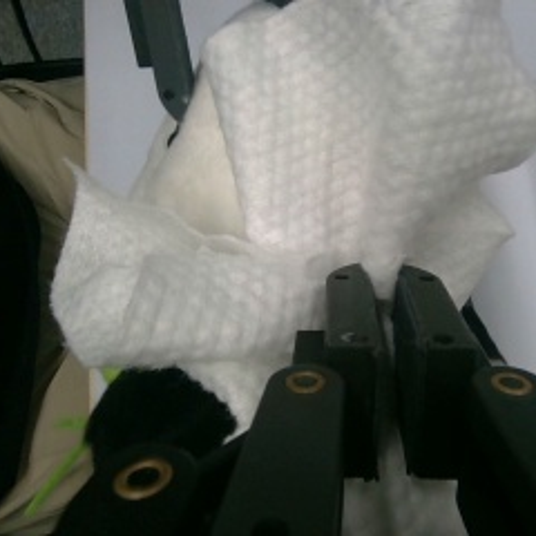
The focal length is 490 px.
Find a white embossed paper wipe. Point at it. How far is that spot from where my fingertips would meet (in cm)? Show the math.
Where the fingertips would meet: pixel (368, 296), depth ≈ 11.2 cm
White embossed paper wipe: pixel (304, 190), depth ≈ 12.2 cm
Ahead = object depth − fingertip depth = 12.2 − 11.2 = 1.0 cm
Right of the fingertips ≈ -1.5 cm
Down from the fingertips ≈ -2.6 cm
Total distance = √(ahead² + right² + down²) = √(1.0² + (-1.5)² + (-2.6)²) = 3.2 cm
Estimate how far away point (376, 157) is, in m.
0.111
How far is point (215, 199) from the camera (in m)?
0.142
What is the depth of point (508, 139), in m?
0.114
